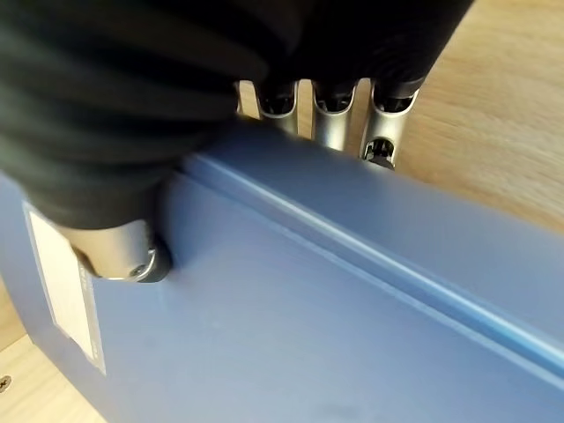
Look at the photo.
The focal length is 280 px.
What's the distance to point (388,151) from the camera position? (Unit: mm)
114 mm

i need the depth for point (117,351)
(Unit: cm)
15.8 cm

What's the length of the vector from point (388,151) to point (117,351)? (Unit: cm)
17.4 cm

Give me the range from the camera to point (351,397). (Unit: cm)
8.1 cm

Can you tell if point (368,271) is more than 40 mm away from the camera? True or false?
true

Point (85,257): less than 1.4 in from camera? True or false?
false

